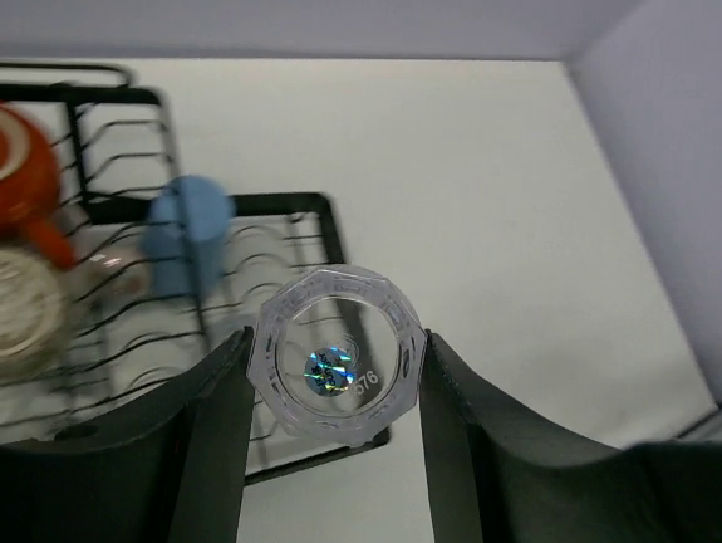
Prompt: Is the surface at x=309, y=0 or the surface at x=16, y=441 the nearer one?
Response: the surface at x=16, y=441

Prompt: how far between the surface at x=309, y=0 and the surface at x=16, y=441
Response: 67.5 centimetres

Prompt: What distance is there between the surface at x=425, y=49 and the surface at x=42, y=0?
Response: 52.2 centimetres

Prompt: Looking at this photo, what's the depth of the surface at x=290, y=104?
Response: 66.5 centimetres

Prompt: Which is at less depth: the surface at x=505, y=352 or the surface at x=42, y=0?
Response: the surface at x=42, y=0

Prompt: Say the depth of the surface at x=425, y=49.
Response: 78.9 centimetres

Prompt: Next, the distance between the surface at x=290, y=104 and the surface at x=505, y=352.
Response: 45.0 centimetres

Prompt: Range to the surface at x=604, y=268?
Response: 83.1 centimetres

